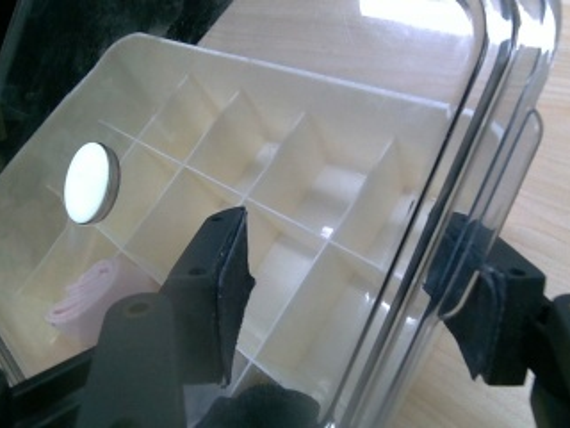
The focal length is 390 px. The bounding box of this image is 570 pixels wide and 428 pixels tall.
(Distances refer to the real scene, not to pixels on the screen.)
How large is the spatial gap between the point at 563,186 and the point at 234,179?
0.196 metres

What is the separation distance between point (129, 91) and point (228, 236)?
0.271 meters

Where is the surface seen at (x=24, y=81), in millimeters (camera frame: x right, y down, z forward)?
(-183, -93, 279)

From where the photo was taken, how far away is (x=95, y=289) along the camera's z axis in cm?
19.2

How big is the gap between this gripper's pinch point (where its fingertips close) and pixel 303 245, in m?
0.124

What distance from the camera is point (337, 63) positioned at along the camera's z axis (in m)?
0.304

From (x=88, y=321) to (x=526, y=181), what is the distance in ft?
0.769

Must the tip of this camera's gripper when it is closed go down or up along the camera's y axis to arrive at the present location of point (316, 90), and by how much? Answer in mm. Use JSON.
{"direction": "up", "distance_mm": 72}

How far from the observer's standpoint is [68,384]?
67 millimetres

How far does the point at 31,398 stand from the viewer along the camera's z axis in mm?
64

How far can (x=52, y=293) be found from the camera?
261 millimetres

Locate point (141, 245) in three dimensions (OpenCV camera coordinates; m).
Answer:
(-0.086, 0.019, 0.238)

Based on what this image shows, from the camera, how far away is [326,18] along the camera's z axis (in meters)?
0.332

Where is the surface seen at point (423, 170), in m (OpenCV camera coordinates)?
(0.072, -0.023, 0.198)

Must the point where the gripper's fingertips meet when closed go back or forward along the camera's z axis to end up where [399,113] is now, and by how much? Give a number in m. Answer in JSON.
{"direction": "forward", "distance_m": 0.064}

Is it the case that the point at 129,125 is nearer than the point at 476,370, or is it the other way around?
the point at 476,370

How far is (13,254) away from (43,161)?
7.0 centimetres

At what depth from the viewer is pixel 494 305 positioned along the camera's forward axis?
0.072 m

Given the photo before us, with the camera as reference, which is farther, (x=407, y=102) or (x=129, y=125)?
(x=129, y=125)

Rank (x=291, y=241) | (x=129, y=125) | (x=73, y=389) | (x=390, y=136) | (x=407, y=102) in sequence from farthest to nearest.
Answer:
(x=129, y=125) → (x=291, y=241) → (x=390, y=136) → (x=407, y=102) → (x=73, y=389)

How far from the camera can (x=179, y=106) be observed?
0.955 feet

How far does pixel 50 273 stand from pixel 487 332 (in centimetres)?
27.3

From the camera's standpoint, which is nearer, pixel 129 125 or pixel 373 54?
pixel 373 54

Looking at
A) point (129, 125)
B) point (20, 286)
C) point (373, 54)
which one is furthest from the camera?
point (129, 125)

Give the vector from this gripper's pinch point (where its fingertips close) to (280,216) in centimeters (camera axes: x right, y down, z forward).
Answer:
(-1.6, -0.5, 8.5)

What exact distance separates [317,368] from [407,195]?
0.108 m

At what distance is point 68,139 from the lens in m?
0.299
